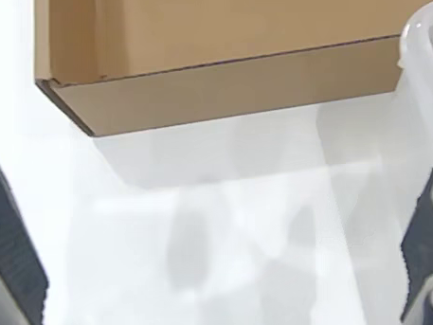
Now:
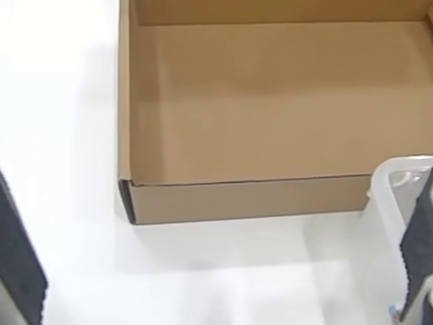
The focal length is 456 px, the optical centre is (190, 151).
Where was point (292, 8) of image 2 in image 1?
out of view
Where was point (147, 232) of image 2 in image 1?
[110, 145]
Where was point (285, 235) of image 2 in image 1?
[292, 132]
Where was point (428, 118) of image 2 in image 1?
out of view
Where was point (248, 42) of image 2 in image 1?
out of view
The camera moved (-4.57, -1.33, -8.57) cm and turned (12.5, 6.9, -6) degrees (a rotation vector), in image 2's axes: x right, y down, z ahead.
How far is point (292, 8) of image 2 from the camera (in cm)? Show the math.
In image 1: out of view, so can't triangulate
Estimated depth ≈ 43.4 cm
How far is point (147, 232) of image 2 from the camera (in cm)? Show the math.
In image 1: (110, 145)
Lens distortion: small
Without the rotation = (110, 145) rotated by (-12.5, -6.9, 6) degrees = (45, 235)
Disparity in x = 45 - 147 = -102 px
Pixels from centre = 45 - 190 = -145 px
Depth = (focal length × move right - pixels from centre × move ahead) / disparity = (456 × (-4.57) - (-145) × (-8.57)) / (-102) = (-2083.92 - 1242.65) / (-102) = -3326.57 / (-102) = 32.6 cm
